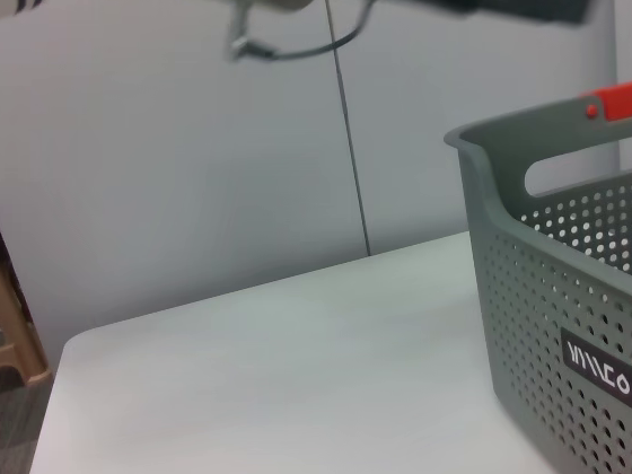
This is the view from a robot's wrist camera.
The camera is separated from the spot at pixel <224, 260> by 794mm.
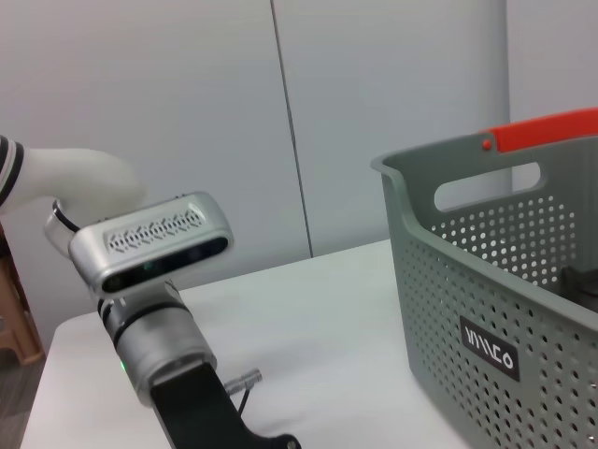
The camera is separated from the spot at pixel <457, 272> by 353mm.
